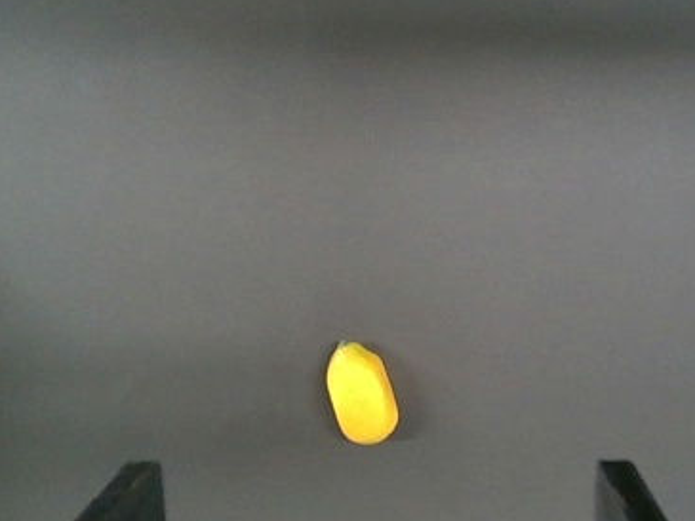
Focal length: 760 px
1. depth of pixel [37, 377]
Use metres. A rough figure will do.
~0.64 m
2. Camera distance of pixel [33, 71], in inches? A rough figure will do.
~24 in
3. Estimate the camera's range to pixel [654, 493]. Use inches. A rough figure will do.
~26 in
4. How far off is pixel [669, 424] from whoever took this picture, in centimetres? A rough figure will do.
~59 cm
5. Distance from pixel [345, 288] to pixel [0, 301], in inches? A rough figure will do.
~11 in
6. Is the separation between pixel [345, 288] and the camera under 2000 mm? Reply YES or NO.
YES
